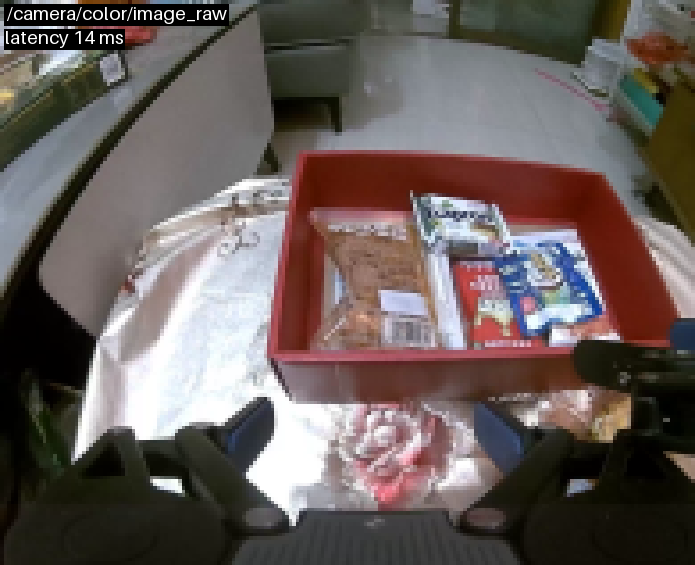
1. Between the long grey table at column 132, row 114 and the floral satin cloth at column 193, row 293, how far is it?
181mm
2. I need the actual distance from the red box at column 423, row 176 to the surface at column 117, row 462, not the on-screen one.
300mm
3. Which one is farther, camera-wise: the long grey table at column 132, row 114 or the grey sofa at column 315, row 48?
the grey sofa
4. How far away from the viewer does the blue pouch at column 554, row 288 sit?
254mm
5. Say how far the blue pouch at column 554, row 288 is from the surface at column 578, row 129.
1052mm
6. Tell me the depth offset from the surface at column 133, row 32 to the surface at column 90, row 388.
-176mm
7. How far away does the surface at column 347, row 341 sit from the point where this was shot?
220mm
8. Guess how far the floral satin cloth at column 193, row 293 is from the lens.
300mm
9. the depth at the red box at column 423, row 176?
312mm
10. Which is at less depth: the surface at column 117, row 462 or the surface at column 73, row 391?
the surface at column 117, row 462
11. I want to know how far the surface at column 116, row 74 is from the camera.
303mm
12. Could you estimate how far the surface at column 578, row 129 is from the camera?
977mm
